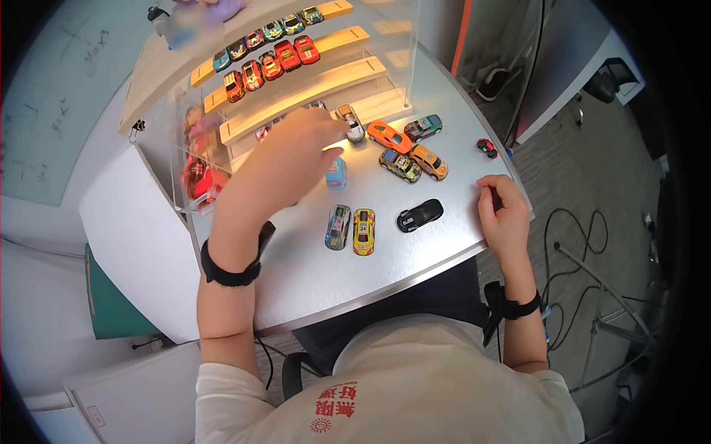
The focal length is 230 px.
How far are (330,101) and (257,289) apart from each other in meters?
0.34

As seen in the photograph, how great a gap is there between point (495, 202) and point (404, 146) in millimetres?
159

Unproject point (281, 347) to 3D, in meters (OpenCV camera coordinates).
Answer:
(-0.237, 0.589, 1.027)

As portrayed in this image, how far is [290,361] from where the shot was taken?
1.502ft

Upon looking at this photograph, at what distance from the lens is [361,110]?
12.81 inches

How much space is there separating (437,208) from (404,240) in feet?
0.22

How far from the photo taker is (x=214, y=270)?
224mm

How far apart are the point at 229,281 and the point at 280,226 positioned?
0.16 m

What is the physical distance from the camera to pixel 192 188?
350mm

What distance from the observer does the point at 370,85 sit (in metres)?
0.33

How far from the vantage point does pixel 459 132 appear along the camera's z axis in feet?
1.01

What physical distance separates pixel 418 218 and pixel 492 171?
161mm

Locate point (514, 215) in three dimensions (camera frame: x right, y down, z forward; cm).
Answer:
(23.8, -1.9, 21.9)

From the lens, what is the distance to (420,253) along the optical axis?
0.31m

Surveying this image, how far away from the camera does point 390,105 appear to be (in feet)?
1.05

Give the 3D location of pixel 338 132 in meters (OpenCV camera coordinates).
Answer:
(0.011, -0.106, 0.230)

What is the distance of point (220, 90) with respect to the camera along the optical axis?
30.0cm

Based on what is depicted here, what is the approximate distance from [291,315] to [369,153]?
0.29 meters
